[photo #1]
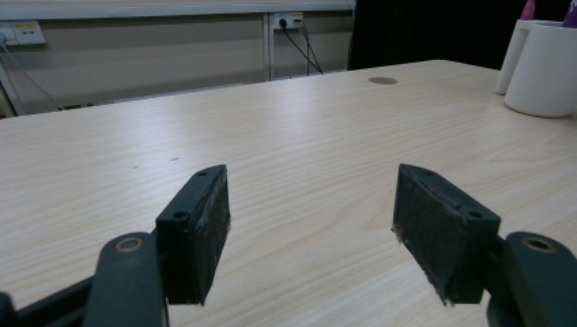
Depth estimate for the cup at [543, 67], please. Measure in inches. 12.9
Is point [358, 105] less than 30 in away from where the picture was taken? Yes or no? yes
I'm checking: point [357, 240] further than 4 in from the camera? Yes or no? yes
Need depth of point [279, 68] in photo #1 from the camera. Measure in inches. 66.5
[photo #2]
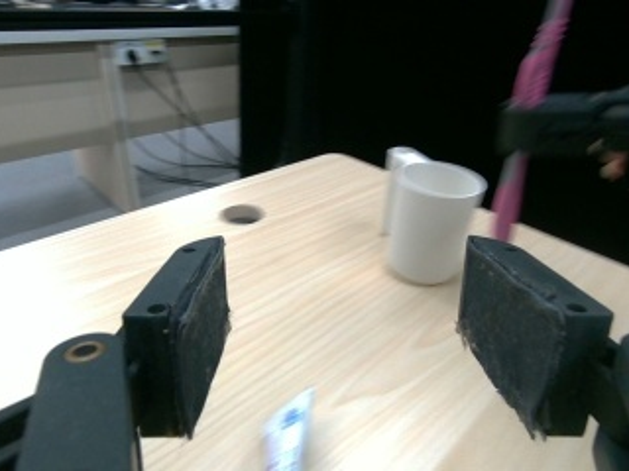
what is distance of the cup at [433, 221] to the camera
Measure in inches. 14.3
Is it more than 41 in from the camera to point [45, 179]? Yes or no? yes
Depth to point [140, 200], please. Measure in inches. 71.2
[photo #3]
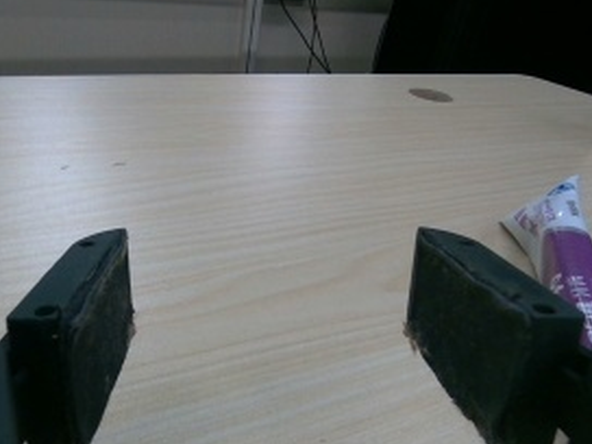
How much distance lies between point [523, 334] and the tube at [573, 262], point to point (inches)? 6.2
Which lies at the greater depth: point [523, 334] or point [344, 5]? point [344, 5]
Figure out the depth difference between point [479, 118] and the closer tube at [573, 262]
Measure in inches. 11.0
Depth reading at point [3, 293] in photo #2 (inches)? 14.1
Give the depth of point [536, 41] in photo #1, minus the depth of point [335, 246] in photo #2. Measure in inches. -4.9
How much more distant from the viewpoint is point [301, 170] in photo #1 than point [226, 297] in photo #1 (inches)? 4.0
